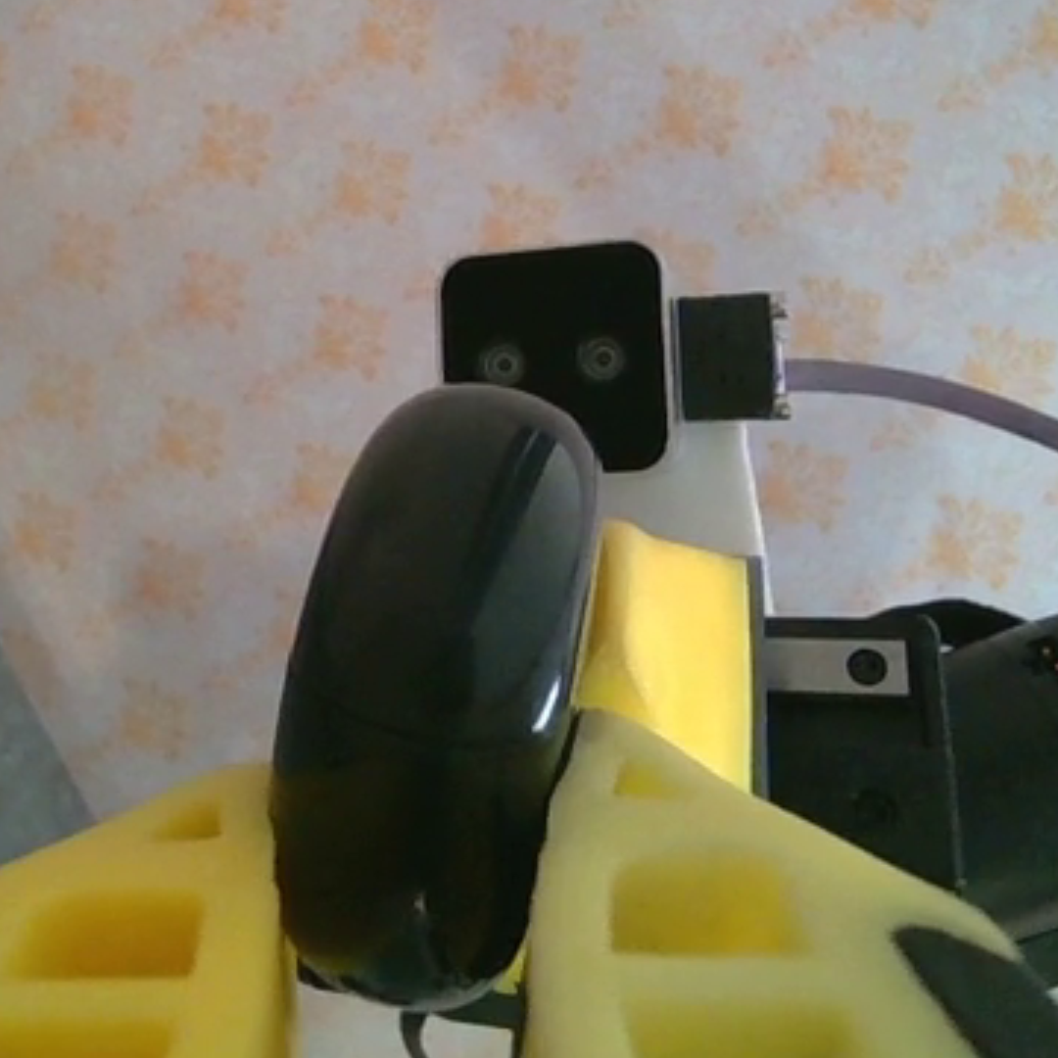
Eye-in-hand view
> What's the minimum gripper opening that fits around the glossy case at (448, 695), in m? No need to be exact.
Roughly 0.02 m
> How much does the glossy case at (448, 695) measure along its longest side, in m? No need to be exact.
Roughly 0.04 m
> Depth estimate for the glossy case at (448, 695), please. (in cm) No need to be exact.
Roughly 7 cm
